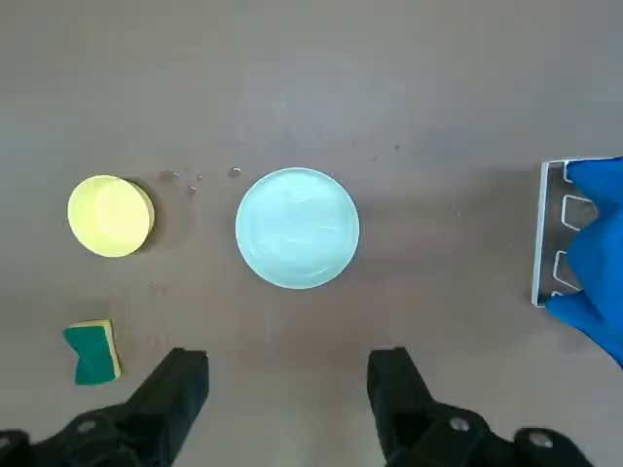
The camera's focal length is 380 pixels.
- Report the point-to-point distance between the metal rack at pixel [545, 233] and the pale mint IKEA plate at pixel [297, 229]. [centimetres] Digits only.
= 37.6
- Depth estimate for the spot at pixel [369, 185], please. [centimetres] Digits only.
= 56.0
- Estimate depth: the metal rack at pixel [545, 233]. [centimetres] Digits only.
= 56.6
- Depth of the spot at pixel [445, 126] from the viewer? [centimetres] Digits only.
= 53.8
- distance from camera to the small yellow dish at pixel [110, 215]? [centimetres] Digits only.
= 57.6
